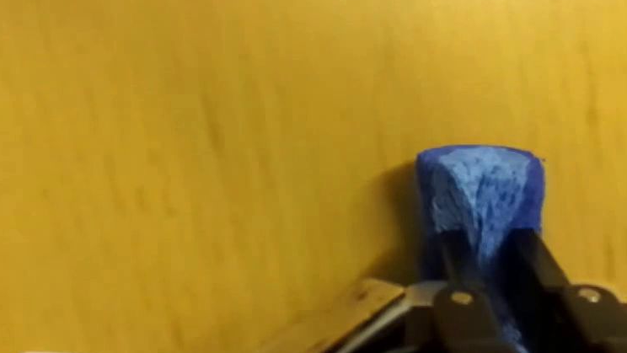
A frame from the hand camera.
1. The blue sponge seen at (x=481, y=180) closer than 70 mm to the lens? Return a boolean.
False
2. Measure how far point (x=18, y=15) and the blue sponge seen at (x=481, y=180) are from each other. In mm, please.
Approx. 136 mm.
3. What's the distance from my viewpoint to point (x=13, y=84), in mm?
Approx. 188 mm.
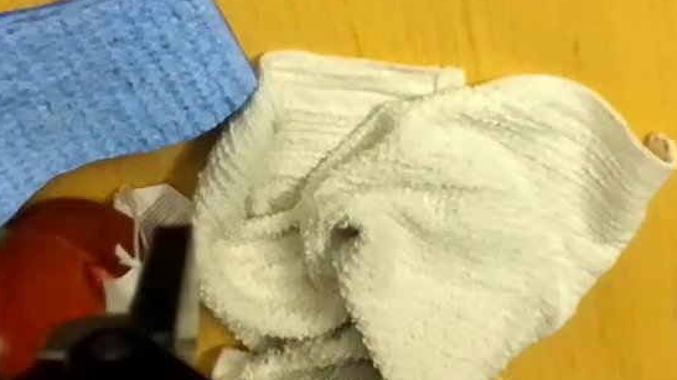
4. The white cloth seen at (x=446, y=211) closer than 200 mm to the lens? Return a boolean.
False
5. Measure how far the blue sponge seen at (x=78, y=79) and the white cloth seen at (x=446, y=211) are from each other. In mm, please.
Approx. 146 mm.
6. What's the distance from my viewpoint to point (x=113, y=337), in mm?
Approx. 114 mm.
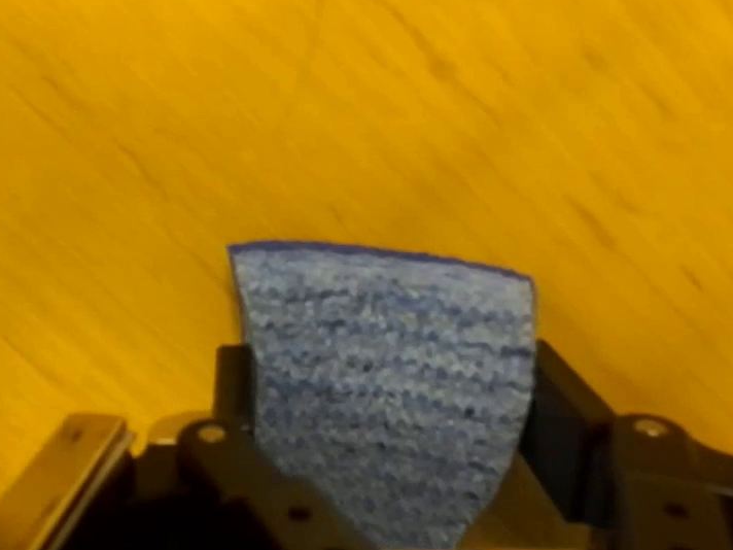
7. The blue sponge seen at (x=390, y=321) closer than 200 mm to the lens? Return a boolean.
True
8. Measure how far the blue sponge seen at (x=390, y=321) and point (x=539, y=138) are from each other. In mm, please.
Approx. 49 mm.
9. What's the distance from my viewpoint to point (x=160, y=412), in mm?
Approx. 182 mm.
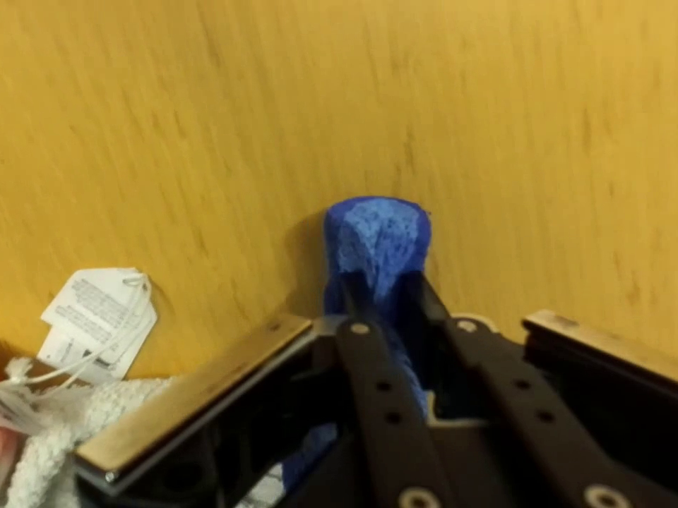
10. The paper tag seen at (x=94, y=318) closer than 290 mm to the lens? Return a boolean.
True
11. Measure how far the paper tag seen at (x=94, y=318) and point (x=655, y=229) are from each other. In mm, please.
Approx. 211 mm.
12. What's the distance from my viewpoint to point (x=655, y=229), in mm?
Approx. 203 mm.
